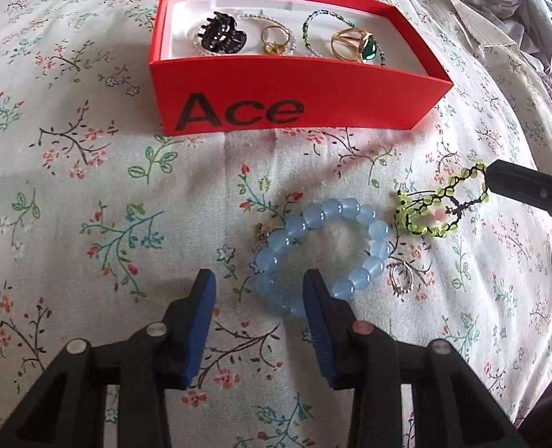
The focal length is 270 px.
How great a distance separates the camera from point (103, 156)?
0.12 metres

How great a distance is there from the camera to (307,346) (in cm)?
12.5

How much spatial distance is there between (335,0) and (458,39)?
0.38 metres

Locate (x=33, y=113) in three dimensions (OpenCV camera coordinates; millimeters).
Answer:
(-159, -71, 115)

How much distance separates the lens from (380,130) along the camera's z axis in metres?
0.18

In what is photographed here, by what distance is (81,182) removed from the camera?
11.8cm

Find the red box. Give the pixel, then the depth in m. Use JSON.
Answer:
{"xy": [292, 102], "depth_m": 0.136}

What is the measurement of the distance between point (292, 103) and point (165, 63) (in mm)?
71

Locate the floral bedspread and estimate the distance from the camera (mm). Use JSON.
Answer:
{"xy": [47, 196], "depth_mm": 110}

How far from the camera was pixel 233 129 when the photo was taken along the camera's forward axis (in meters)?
0.15

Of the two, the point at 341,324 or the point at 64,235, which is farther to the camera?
the point at 64,235

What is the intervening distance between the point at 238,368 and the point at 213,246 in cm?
6.1

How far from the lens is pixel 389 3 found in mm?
293

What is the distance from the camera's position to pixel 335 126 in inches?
6.51

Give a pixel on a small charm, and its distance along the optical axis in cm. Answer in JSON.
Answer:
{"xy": [261, 234], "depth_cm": 13.9}

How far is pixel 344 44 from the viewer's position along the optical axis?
14.2 cm

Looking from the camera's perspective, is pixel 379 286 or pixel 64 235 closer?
pixel 64 235

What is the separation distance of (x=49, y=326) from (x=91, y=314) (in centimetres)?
2.7

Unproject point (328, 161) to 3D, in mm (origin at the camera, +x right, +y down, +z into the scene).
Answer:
(31, -36, 156)

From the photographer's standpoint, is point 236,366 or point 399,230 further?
point 399,230

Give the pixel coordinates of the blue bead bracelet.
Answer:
(314, 254)

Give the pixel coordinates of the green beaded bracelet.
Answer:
(434, 209)
